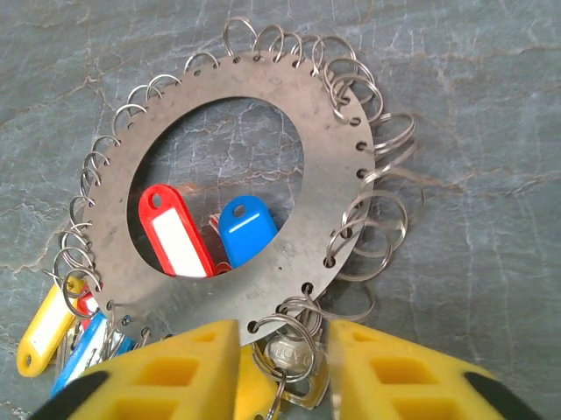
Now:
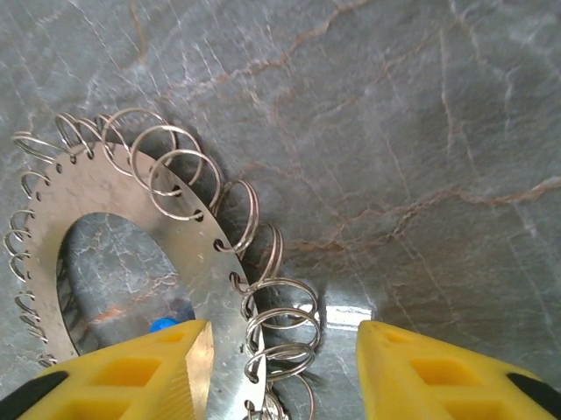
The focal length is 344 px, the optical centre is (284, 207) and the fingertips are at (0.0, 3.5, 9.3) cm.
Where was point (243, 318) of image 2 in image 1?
[343, 213]
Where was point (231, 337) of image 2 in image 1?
[328, 223]
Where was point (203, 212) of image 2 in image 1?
[362, 121]
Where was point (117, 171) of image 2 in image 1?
[295, 75]
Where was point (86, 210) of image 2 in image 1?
[240, 93]
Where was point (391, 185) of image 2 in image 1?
[527, 158]
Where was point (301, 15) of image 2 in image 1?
[504, 41]
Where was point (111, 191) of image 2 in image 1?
[279, 86]
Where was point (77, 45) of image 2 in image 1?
[309, 3]
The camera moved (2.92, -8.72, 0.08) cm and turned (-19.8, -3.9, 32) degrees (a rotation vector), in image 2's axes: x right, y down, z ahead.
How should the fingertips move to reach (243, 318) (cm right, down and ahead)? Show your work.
Same point in image 1: (343, 213)
Lens distortion: small
Without the rotation = (343, 213) rotated by (19.8, 3.9, -32) degrees = (331, 53)
Disparity in y = 53 - 318 = -265 px
Pixels from centre = 53 - 207 = -154 px
Depth = (focal length × move down - pixels from centre × move ahead) / disparity = (344 × (-8.72) - (-154) × 0.08) / (-265) = (-2999.68 - (-12.32)) / (-265) = -2987.36 / (-265) = 11.3 cm
Right of the camera = (x - centre x) × depth / focal length = (243 - 284) × 11.3 / 344 = -1.3 cm
Down from the camera = (y - centre y) × depth / focal length = (318 - 207) × 11.3 / 344 = 3.6 cm
From the fingertips = (right, down, depth) - fingertips = (-1.3, 3.6, 11.3) - (0.0, 3.5, 9.3) = (-1.3, 0.1, 2.0) cm
Between the fingers? no
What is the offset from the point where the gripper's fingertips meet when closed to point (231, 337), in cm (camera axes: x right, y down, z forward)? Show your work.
Same point in image 1: (328, 223)
Lens distortion: small
Without the rotation = (328, 223) rotated by (19.8, 3.9, -32) degrees = (322, 72)
Disparity in y = 72 - 337 = -265 px
Pixels from centre = 72 - 207 = -135 px
Depth = (focal length × move down - pixels from centre × move ahead) / disparity = (344 × (-8.72) - (-135) × 0.08) / (-265) = (-2999.68 - (-10.8)) / (-265) = -2988.88 / (-265) = 11.3 cm
Right of the camera = (x - centre x) × depth / focal length = (231 - 284) × 11.3 / 344 = -1.7 cm
Down from the camera = (y - centre y) × depth / focal length = (337 - 207) × 11.3 / 344 = 4.3 cm
From the fingertips = (right, down, depth) - fingertips = (-1.7, 4.3, 11.3) - (0.0, 3.5, 9.3) = (-1.7, 0.8, 2.0) cm
Between the fingers? maybe
